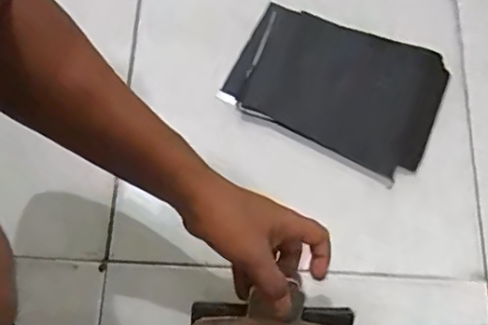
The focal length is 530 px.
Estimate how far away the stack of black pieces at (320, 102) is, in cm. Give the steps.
Edges: (248, 40), (433, 125)
Actual size ≈ 23.9 cm
Apparent size = √((433 − 248)² + (125 − 40)²) = 204 px
Depth = focal length × actual size / apparent size = 530 × 23.9 / 204 = 62.1 cm
